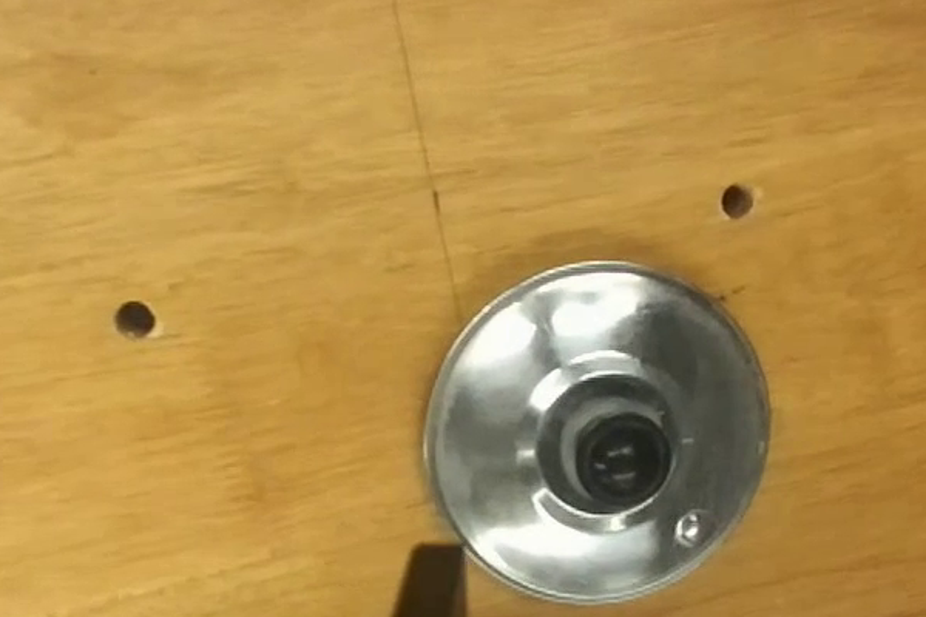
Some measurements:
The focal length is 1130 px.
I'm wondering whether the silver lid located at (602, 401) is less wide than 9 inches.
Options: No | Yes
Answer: Yes
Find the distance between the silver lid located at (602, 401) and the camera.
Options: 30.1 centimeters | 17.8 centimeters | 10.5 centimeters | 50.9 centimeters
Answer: 30.1 centimeters
